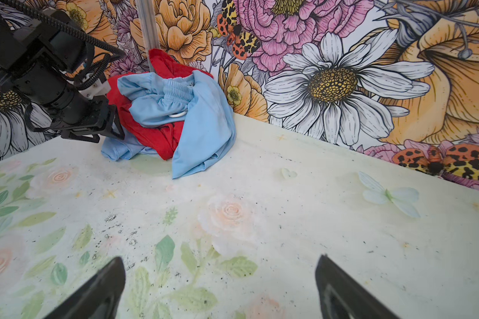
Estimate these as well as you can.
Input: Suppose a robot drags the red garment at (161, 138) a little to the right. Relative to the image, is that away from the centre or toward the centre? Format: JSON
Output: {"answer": "toward the centre"}
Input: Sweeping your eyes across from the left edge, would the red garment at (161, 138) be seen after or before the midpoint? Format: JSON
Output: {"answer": "before"}
